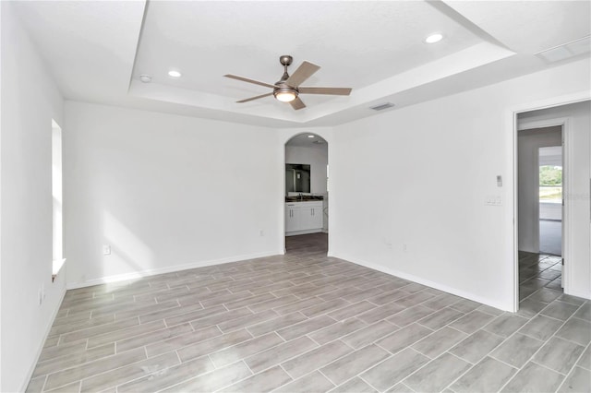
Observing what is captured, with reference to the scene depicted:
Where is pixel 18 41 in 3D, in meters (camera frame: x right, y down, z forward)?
(-1.85, -1.04, 1.96)

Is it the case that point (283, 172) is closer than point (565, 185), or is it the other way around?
point (565, 185)

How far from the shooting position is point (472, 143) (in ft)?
11.5

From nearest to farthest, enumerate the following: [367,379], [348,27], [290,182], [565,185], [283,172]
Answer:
1. [367,379]
2. [348,27]
3. [565,185]
4. [283,172]
5. [290,182]

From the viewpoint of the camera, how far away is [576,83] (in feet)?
8.93

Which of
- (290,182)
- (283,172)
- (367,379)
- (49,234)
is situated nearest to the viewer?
(367,379)

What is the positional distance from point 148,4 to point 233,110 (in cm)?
237

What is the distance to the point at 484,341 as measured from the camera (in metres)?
2.55

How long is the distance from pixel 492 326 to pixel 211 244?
403cm

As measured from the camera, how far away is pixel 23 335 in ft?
6.56

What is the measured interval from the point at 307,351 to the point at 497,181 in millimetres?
2739

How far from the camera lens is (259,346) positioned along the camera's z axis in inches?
98.6

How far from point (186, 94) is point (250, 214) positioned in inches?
92.4

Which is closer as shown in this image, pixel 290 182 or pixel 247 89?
pixel 247 89

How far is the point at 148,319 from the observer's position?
3020 mm

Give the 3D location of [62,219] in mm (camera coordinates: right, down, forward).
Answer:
(-2952, 286, 3725)

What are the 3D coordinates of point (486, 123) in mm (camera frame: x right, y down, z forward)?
(2178, -838, 3359)

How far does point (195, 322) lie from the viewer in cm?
296

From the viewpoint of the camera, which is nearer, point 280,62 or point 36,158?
point 36,158

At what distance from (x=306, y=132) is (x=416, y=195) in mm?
2526

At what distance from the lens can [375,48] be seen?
2.84 m

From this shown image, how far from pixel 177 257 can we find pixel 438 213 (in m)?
3.95

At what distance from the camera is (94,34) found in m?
2.19
